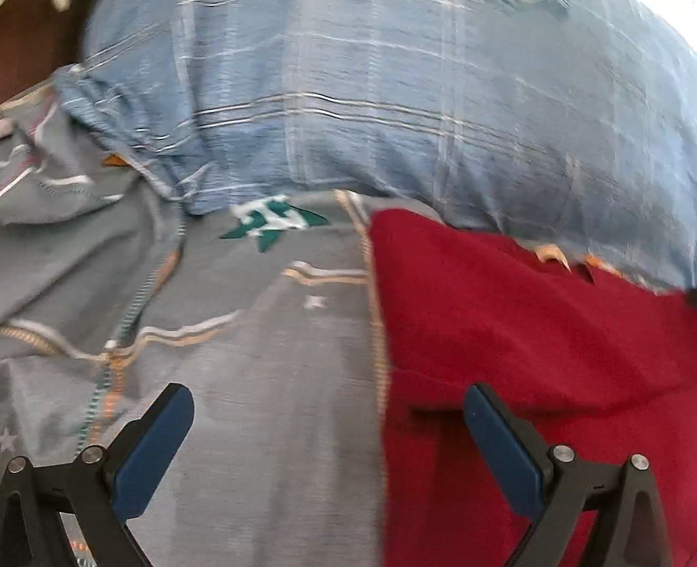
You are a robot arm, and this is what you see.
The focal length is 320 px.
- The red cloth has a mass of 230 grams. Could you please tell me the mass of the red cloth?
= The red cloth has a mass of 230 grams.
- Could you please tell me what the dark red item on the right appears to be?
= It appears to be a piece of red cloth, possibly a garment.
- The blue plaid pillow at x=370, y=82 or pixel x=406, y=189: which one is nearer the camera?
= blue plaid pillow at x=370, y=82
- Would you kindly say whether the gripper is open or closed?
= The gripper is open, with its two fingers held well apart.
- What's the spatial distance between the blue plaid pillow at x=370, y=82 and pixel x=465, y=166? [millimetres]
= 124
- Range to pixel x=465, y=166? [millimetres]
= 289
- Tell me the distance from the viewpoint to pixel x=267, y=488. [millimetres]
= 131
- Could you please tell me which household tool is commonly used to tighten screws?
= A screwdriver
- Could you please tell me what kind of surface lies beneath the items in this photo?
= The items are lying on a soft grey fabric with stitched lines and star patterns.
